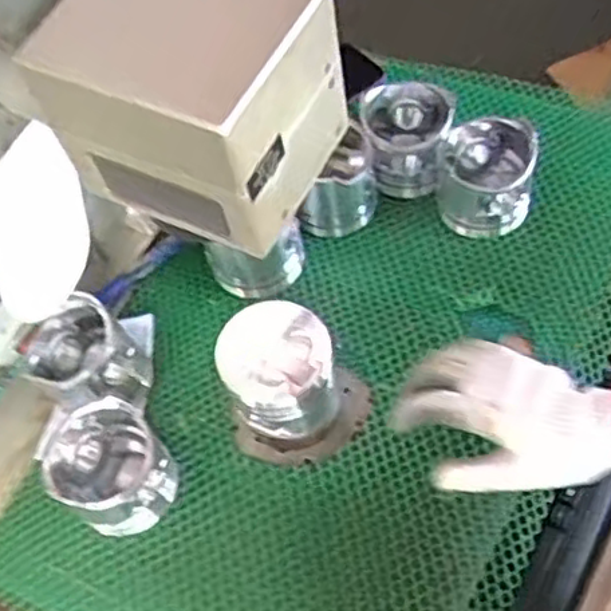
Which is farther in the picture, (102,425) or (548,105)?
(548,105)

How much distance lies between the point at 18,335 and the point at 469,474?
453 millimetres

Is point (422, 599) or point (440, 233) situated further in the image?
point (440, 233)

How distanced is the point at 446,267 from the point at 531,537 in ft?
0.887

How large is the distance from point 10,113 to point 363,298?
393 millimetres

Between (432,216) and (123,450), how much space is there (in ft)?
1.236

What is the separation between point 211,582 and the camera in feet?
2.210

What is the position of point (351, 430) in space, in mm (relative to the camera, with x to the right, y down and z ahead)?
(41, 110, 729)

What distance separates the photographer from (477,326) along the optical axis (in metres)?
0.757

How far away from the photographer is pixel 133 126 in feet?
1.252

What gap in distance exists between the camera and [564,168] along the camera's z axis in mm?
841

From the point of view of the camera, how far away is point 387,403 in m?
0.727

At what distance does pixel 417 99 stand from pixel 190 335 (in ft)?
1.056

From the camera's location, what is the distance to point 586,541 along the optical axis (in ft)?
2.372

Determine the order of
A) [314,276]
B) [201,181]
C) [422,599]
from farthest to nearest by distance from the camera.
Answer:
[314,276] > [422,599] > [201,181]

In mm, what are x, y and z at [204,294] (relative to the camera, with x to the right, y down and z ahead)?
(-98, -11, 815)

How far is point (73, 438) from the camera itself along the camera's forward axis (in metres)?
0.683

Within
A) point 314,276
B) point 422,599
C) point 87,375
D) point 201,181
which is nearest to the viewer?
point 201,181

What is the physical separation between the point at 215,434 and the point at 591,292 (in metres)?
0.373

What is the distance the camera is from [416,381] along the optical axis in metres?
0.599

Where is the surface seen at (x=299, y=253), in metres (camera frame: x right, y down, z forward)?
(-0.006, -0.050, 0.830)

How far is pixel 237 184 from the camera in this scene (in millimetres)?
378

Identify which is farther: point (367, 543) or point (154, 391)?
point (154, 391)
